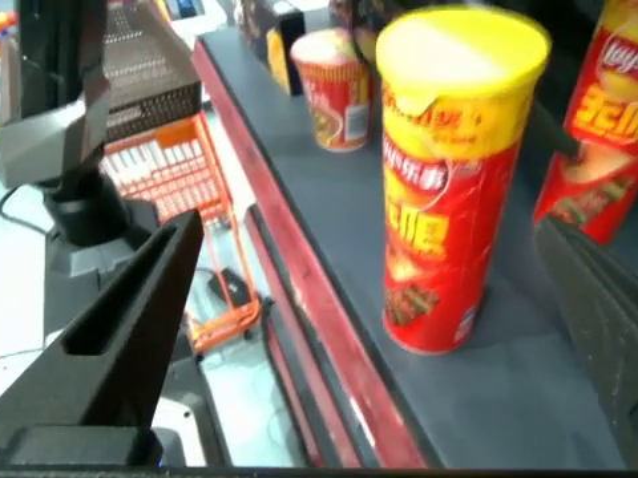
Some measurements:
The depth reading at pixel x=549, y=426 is 0.271 m.
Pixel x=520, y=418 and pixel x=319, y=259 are 0.207 m apart.
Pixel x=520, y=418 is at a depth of 0.276 m.
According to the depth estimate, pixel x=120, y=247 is 0.547 m from the camera.
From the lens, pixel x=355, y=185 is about 0.465 m away.
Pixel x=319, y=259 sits 0.403 m from the camera.
